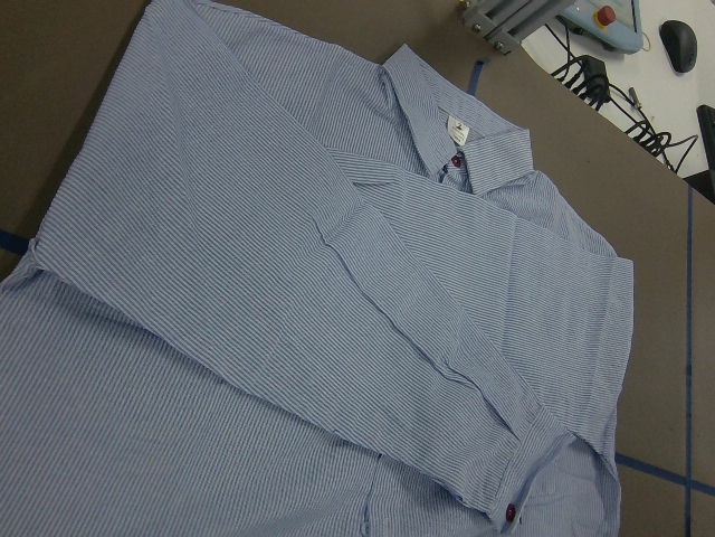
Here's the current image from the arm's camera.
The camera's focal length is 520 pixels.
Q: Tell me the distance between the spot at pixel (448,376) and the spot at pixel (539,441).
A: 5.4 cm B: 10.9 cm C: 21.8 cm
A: B: 10.9 cm
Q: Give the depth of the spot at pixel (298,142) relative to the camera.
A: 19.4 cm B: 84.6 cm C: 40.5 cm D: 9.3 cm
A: C: 40.5 cm
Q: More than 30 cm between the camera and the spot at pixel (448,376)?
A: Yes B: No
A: A: Yes
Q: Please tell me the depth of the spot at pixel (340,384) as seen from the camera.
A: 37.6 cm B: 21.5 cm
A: A: 37.6 cm
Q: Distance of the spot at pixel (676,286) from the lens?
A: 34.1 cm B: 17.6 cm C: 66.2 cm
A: C: 66.2 cm
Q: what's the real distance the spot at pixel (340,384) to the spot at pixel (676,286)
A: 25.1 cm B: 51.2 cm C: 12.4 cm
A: B: 51.2 cm
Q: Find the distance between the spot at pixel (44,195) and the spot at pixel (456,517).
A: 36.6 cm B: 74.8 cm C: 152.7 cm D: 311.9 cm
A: A: 36.6 cm
